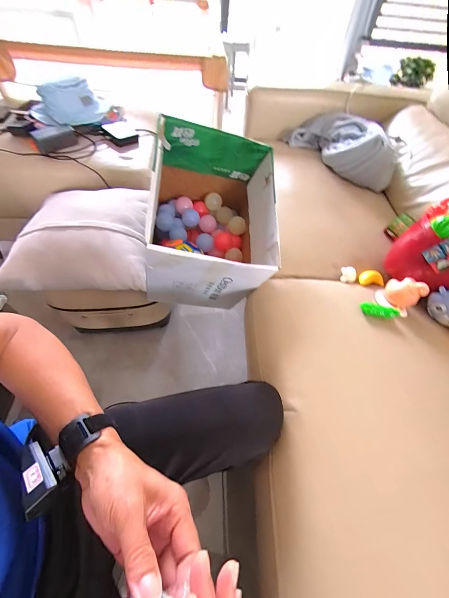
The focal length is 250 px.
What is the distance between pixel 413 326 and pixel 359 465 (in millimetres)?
324

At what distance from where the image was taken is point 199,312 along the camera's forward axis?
1.352 m

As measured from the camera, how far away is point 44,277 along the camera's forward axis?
68.3 centimetres

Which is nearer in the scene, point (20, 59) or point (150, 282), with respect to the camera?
point (150, 282)

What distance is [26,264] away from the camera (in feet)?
2.208

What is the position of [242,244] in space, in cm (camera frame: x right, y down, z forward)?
(5.7, -17.2, 80.2)

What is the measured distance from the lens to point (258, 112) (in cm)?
111.6

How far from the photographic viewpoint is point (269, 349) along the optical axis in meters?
0.556

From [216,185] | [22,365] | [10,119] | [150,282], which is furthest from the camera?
[10,119]

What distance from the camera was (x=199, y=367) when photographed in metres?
0.978

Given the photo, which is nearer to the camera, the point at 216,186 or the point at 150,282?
the point at 150,282

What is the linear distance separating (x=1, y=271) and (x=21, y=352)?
0.499m

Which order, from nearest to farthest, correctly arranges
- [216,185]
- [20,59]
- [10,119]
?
[216,185]
[10,119]
[20,59]

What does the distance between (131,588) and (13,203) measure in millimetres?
1214

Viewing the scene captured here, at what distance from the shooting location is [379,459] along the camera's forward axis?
454 millimetres

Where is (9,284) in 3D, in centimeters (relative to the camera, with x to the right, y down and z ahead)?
(-58.1, -3.8, 68.6)

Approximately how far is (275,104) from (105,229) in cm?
93.8

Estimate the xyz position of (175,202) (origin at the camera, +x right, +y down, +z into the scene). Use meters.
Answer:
(-0.157, -0.310, 0.809)

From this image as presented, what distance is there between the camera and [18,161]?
0.852 meters

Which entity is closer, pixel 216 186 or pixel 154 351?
pixel 216 186

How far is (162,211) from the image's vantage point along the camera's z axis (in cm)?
76.1

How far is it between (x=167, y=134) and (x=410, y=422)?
0.792 meters

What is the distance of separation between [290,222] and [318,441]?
0.550 metres
